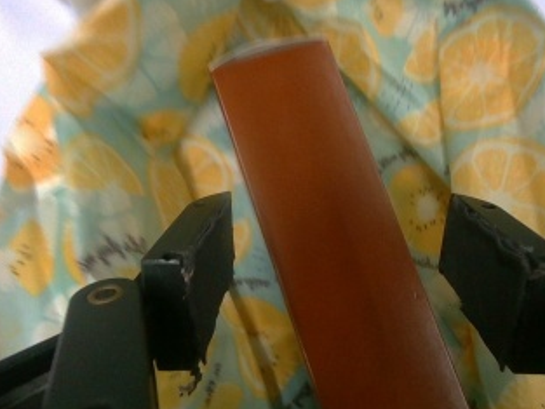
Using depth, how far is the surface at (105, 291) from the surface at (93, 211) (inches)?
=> ~1.9 inches
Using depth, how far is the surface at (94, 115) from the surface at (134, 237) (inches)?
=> ~1.6 inches
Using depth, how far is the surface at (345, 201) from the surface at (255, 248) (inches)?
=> ~2.8 inches
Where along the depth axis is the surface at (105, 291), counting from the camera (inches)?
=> Close to 2.6 inches.
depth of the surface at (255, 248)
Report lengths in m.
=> Depth: 0.186 metres.
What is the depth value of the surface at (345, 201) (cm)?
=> Approximately 12.7 centimetres.
